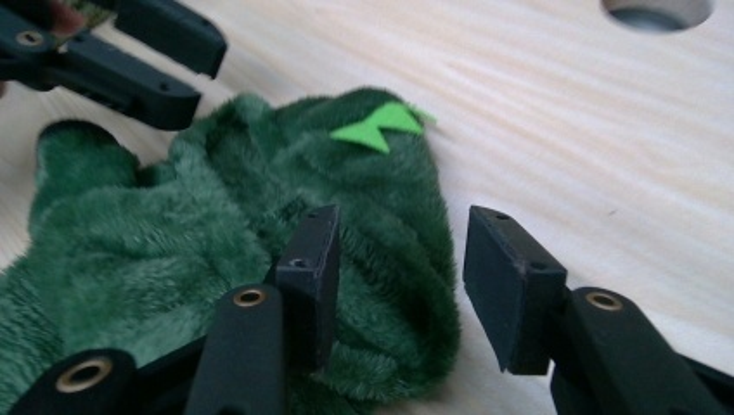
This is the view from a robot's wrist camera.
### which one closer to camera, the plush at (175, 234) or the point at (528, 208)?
The plush at (175, 234)

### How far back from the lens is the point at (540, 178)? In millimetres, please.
153 millimetres

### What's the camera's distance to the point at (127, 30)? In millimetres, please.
153 millimetres

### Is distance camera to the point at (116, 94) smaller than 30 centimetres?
Yes

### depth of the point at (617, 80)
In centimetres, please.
17.3 centimetres

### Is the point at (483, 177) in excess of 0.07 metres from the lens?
Yes

